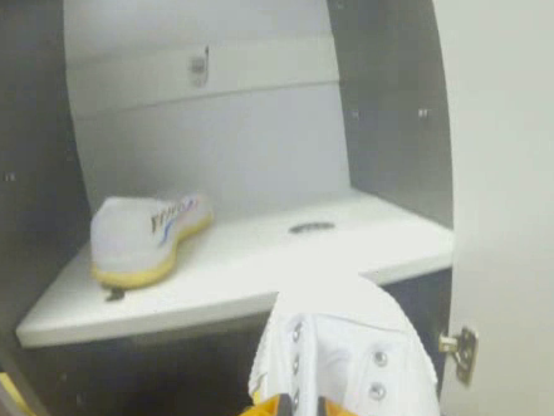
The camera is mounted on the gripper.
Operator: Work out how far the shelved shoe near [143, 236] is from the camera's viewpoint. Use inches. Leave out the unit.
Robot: 11.0
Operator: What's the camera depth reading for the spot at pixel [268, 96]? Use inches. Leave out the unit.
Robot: 19.4
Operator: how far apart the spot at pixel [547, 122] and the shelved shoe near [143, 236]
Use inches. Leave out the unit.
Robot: 10.6
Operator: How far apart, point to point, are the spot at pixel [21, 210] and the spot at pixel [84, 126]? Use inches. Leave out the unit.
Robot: 7.8
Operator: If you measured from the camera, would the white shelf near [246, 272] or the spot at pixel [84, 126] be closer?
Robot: white shelf near [246, 272]
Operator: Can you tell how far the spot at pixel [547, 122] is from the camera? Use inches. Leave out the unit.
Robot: 7.3
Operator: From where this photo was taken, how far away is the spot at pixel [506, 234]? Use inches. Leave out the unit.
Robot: 9.1
